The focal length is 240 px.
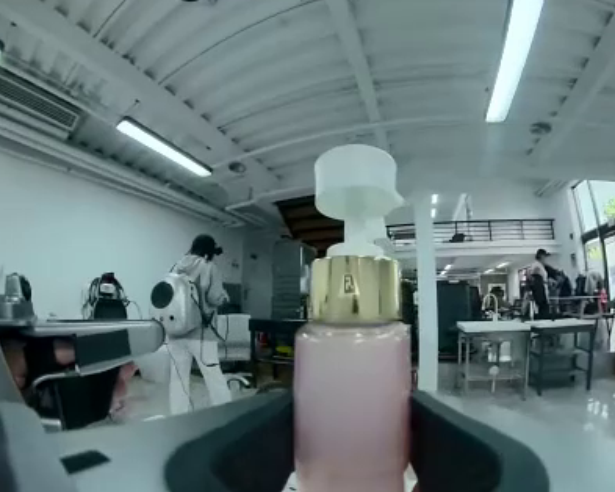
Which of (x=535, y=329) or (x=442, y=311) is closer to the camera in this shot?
(x=535, y=329)

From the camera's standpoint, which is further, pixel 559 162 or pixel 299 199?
pixel 299 199

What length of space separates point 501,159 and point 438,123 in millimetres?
1101

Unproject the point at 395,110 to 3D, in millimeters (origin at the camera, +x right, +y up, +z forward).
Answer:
(806, 1368, 2107)

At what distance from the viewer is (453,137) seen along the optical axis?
7.522 ft

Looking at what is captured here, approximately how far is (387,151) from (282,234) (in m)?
3.559

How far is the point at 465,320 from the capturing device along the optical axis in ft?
7.826

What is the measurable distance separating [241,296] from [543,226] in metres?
7.071

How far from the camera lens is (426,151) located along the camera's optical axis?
265.9cm

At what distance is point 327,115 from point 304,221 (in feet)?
7.386

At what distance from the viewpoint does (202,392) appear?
98.60 inches

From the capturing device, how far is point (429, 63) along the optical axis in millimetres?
1505

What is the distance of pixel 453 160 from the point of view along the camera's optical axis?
8.566 feet

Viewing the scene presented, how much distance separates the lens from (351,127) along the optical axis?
84.99 inches

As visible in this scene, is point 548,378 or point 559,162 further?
point 559,162

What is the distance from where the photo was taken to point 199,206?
3855 mm

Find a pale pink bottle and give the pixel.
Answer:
(351, 394)

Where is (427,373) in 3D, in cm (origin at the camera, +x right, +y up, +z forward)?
(130.8, -141.9, 215.8)
